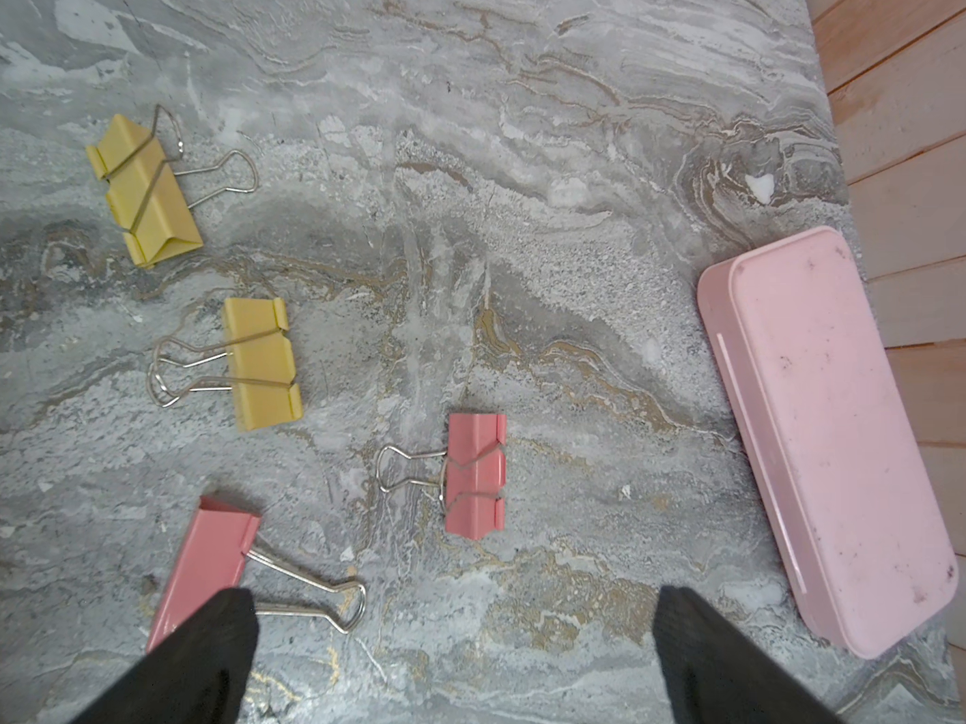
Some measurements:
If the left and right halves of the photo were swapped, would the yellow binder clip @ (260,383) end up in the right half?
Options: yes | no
yes
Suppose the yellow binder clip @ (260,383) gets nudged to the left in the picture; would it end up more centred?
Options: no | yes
no
